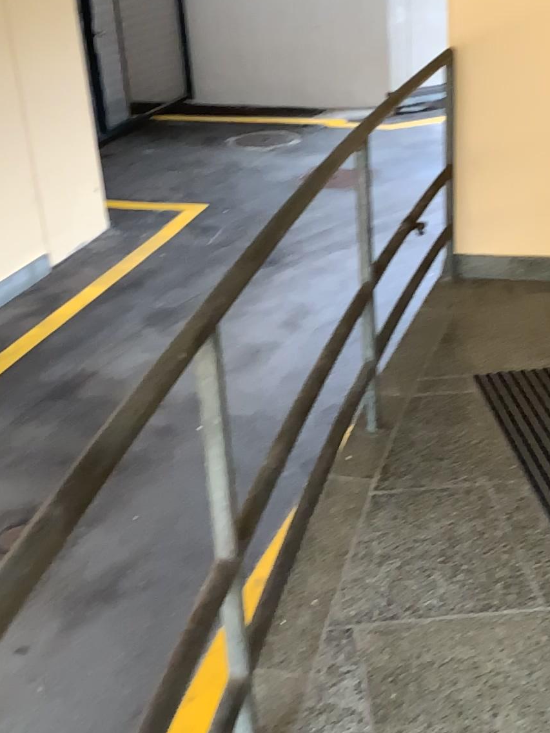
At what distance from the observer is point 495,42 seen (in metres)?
3.87

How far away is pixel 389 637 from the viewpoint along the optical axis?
2.28 metres

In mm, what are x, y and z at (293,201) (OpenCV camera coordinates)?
(36, -334, 2072)

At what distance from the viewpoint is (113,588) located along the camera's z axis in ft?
13.1

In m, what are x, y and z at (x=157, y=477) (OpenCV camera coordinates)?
(-0.54, 0.51, 4.78)

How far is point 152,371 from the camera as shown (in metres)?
1.36

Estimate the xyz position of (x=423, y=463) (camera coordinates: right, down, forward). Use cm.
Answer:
(42, 27, 294)

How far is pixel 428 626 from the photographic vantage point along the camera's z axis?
2.30m

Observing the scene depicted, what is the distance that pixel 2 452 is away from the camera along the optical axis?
4.93m

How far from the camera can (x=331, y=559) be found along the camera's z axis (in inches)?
101

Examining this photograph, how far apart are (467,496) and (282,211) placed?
1.11 m

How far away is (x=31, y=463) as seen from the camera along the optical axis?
15.8ft

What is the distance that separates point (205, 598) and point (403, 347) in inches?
80.4

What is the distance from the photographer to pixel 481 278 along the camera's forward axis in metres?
4.21
